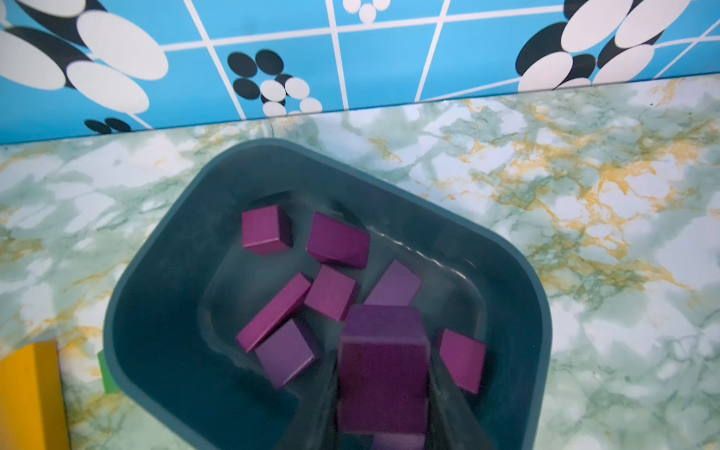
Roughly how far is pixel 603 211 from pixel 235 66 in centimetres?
37.4

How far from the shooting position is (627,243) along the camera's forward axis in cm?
23.0

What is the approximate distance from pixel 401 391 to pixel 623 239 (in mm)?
271

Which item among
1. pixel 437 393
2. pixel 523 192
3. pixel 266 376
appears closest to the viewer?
pixel 437 393

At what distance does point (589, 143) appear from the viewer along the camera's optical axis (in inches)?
10.53

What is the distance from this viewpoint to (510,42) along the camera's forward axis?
0.251 m

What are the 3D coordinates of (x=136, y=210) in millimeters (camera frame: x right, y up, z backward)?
(-226, 8, -238)

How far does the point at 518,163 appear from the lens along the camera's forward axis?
0.848ft

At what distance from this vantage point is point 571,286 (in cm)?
21.6

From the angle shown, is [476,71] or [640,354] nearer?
[640,354]

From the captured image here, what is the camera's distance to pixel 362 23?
0.219m

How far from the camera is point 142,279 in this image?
0.525ft

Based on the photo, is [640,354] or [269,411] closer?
[269,411]

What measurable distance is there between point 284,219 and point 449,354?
161 mm

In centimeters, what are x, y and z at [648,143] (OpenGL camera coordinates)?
(29.3, 7.6, -26.7)

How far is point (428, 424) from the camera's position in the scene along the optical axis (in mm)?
70

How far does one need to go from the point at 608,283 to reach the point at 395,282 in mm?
186

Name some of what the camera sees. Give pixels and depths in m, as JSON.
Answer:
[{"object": "storage bin", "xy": [132, 296], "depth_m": 0.156}]
